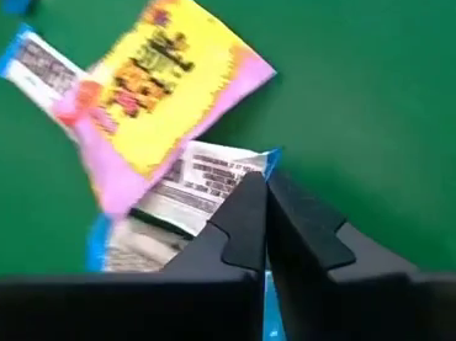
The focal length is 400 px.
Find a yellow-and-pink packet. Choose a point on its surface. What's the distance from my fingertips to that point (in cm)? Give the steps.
Where the fingertips would meet: pixel (268, 186), depth: about 10.9 cm
Yellow-and-pink packet: pixel (163, 83), depth: about 16.1 cm
Ahead = object depth - fingertip depth = 16.1 - 10.9 = 5.2 cm
Right of the fingertips: about -3.7 cm
Down from the fingertips: about -3.3 cm
Total distance = sqrt(ahead^2 + right^2 + down^2) = sqrt(5.2^2 + (-3.7)^2 + (-3.3)^2) = 7.2 cm
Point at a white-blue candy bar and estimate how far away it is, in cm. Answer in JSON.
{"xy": [196, 180], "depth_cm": 14.0}
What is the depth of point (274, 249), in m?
0.087
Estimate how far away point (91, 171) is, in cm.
16.6
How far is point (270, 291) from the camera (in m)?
0.125
